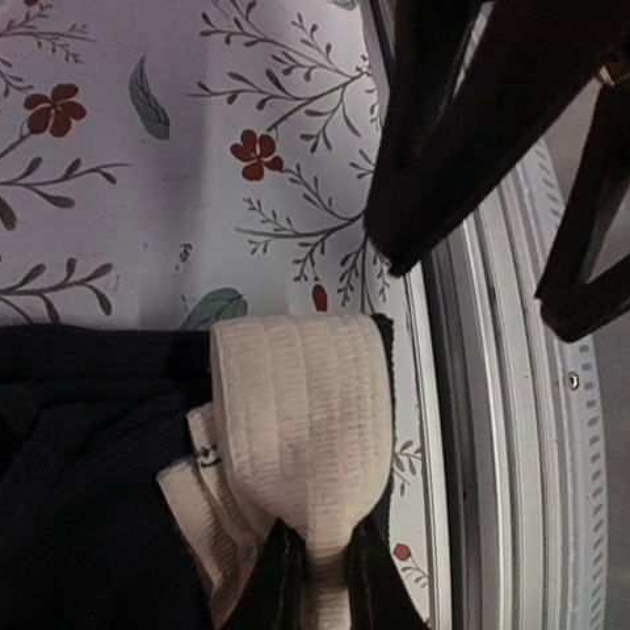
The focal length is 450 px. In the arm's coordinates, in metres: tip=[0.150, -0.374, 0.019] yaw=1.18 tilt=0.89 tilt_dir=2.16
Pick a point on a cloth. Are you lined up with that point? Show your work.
Cloth: pixel (295, 425)
Where the gripper would land if it went straight down: (324, 535)
Offset right in the picture: about -0.013 m
Offset up in the picture: about 0.026 m
Picture right, in the arm's axes = (cos(yaw), sin(yaw)) = (cos(1.18), sin(1.18)) = (0.381, 0.925)
Picture up, in the arm's axes = (-sin(yaw), cos(yaw)) = (-0.925, 0.381)
Move = offset right * picture right + offset up * picture up = -0.013 * (0.381, 0.925) + 0.026 * (-0.925, 0.381) = (-0.029, -0.002) m
Target = tip + move = (0.150, -0.374) + (-0.029, -0.002) = (0.121, -0.376) m
Distance to move = sqrt((-0.029)^2 + (-0.002)^2) = 0.029 m
Lined up (within 0.02 m)? 0.029 >= 0.02, so no
